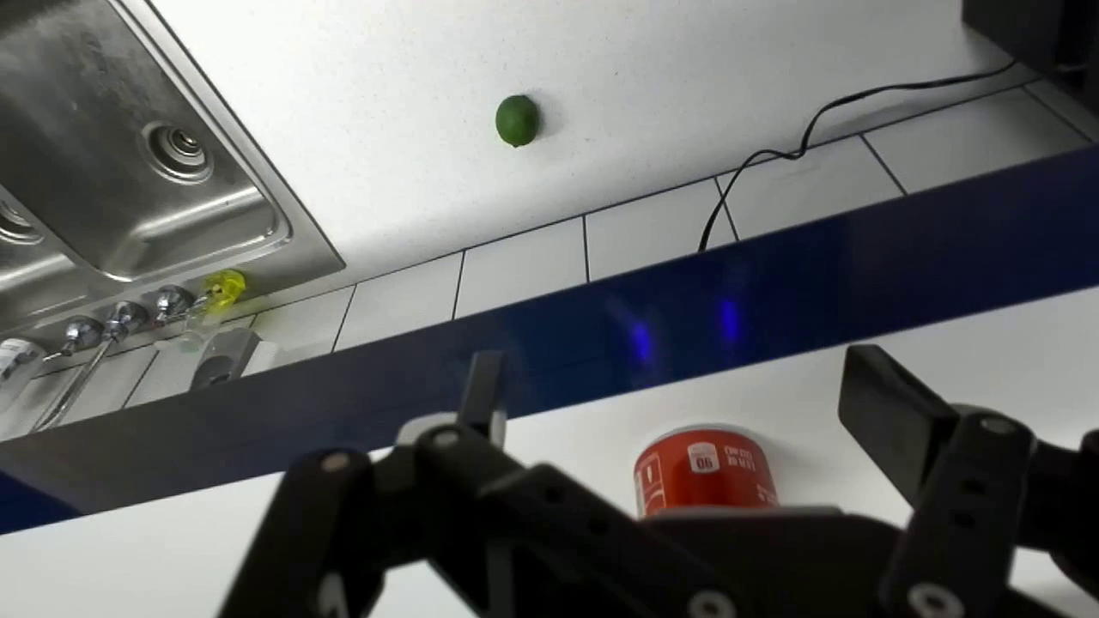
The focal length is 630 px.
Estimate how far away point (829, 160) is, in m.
0.868
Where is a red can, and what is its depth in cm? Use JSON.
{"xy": [700, 469], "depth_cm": 24.2}
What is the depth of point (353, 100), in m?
0.840
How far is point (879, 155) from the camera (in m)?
0.840
